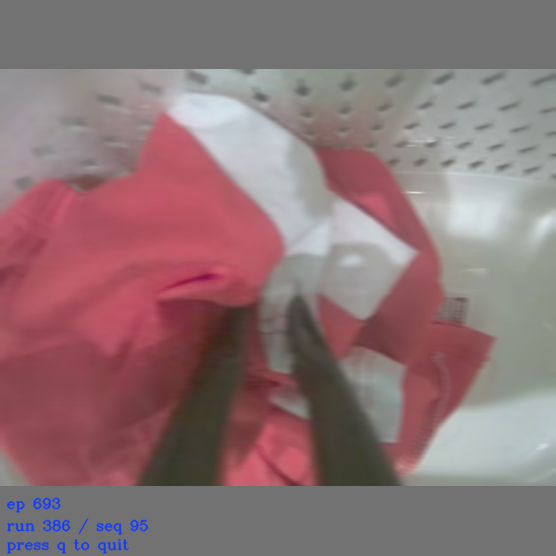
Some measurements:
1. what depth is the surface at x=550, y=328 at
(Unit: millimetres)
Somewhere near 158 mm.
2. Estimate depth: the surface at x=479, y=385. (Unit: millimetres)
176 mm from the camera.
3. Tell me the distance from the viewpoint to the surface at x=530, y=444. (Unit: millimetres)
Approximately 176 mm.
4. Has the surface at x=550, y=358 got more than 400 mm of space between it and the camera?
no
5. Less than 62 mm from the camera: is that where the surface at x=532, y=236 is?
no
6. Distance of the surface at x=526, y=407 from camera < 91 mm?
no
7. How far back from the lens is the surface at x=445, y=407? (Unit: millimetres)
It's roughly 159 mm from the lens.
